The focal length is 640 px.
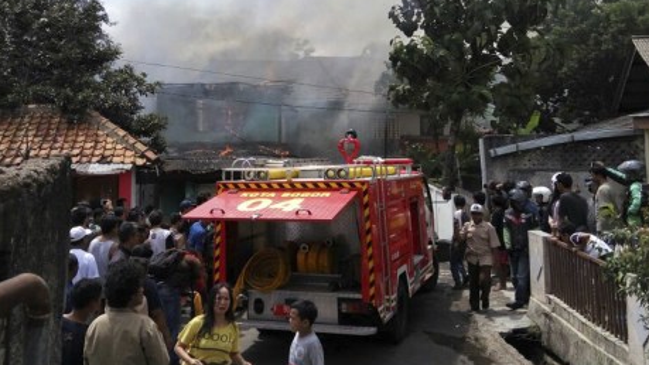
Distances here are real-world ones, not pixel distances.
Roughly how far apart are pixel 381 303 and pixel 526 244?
3271 mm

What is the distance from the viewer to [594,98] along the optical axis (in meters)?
25.7

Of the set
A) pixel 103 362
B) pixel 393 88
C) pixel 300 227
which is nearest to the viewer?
pixel 103 362

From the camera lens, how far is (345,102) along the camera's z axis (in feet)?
93.9

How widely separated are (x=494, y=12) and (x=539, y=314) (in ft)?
28.4

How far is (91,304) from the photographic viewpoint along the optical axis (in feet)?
13.3

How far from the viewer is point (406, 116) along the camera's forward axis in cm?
3099

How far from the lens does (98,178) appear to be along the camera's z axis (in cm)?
1247

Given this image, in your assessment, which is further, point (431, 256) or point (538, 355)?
point (431, 256)

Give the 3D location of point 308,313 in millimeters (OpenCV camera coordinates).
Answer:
(-114, 927, 4575)

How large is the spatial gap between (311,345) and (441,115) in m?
11.8

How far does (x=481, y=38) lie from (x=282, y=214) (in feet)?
34.4

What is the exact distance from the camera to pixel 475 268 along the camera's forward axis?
927 cm

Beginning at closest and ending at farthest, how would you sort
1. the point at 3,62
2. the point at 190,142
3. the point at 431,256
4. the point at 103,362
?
the point at 103,362
the point at 431,256
the point at 3,62
the point at 190,142

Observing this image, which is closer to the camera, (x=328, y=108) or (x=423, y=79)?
(x=423, y=79)

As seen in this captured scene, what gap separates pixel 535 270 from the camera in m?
8.74

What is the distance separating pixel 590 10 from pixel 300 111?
12447 mm

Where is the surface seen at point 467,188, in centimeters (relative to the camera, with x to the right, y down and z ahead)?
(509, 22, 2327)

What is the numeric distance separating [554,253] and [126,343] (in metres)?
5.93

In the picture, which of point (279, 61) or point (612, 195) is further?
point (279, 61)

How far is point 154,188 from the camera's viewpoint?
15.6 metres

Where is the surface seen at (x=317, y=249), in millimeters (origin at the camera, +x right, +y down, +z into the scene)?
(-90, 800, 7675)

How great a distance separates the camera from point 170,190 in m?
16.2
